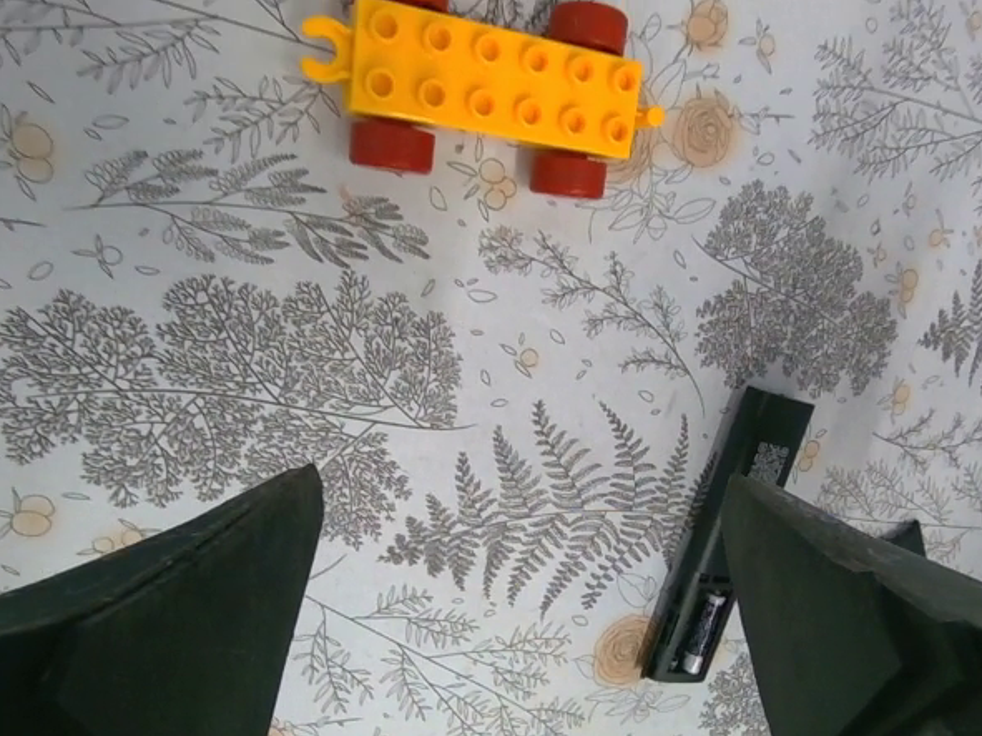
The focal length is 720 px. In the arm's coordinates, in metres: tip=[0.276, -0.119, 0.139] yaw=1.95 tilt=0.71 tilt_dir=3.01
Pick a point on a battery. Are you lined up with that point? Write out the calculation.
Battery: at (705, 630)
Going straight down, the gripper lands at: (390, 367)
Offset right in the picture ≈ 0.146 m
Offset up in the picture ≈ -0.140 m
Picture right, in the arm's axes = (cos(yaw), sin(yaw)) = (cos(1.95), sin(1.95)) = (-0.370, 0.929)
Picture up, in the arm's axes = (-sin(yaw), cos(yaw)) = (-0.929, -0.370)
Move = offset right × picture right + offset up × picture up = 0.146 × (-0.370, 0.929) + (-0.140) × (-0.929, -0.370) = (0.076, 0.187) m
Goal = tip + move = (0.276, -0.119) + (0.076, 0.187) = (0.352, 0.068) m
Distance to move = √(0.076² + 0.187²) = 0.202 m
Lined up (within 0.02 m)? 0.202 ≥ 0.02, so no
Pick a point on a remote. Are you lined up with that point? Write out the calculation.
Remote: at (761, 434)
Going straight down, the gripper lands at: (390, 367)
Offset right in the picture ≈ 0.163 m
Offset up in the picture ≈ -0.040 m
Picture right, in the arm's axes = (cos(yaw), sin(yaw)) = (cos(1.95), sin(1.95)) = (-0.370, 0.929)
Picture up, in the arm's axes = (-sin(yaw), cos(yaw)) = (-0.929, -0.370)
Move = offset right × picture right + offset up × picture up = 0.163 × (-0.370, 0.929) + (-0.040) × (-0.929, -0.370) = (-0.023, 0.166) m
Goal = tip + move = (0.276, -0.119) + (-0.023, 0.166) = (0.253, 0.047) m
Distance to move = √((-0.023)² + 0.166²) = 0.168 m
Lined up (within 0.02 m)? 0.168 ≥ 0.02, so no
